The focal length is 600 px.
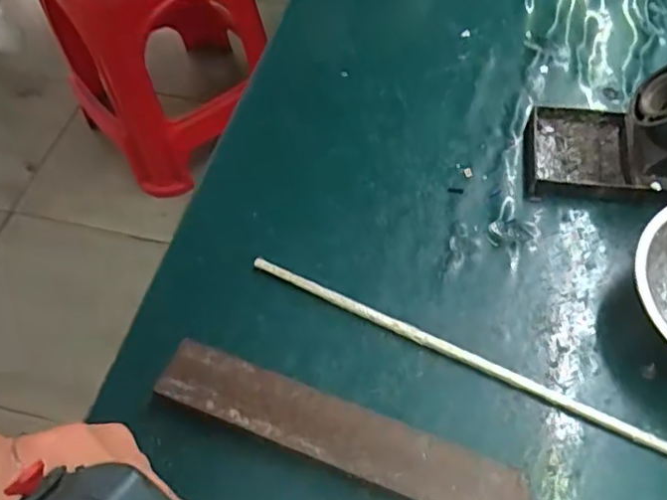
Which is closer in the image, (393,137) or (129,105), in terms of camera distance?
(393,137)

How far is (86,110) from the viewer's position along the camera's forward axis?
4.289 feet

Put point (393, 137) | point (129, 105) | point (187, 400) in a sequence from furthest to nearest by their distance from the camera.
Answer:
point (129, 105), point (393, 137), point (187, 400)

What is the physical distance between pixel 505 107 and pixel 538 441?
243 millimetres

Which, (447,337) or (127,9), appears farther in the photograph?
(127,9)

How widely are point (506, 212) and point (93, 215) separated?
103.7 cm

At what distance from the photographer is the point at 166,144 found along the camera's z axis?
1.201 m

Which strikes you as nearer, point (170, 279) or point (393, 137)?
point (170, 279)

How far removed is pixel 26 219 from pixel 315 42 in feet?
3.107

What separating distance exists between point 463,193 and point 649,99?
0.127 metres

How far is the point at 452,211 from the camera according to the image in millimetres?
398

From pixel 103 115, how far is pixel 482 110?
1009mm

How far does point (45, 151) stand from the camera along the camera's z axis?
52.51 inches

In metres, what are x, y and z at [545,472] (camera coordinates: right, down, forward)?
(0.111, 0.116, 0.299)

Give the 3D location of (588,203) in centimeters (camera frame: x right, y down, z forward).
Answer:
(17.0, -3.1, 39.0)

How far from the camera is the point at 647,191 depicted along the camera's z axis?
0.380 m

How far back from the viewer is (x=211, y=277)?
14.92 inches

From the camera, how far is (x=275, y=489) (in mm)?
303

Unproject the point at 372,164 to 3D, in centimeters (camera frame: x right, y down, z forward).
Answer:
(2.8, -5.9, 42.4)

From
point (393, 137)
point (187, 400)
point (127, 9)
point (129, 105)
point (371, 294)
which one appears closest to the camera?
point (187, 400)

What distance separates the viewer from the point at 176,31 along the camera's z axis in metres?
1.416

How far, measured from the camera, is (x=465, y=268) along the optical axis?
372 mm

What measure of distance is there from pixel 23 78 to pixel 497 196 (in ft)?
4.284
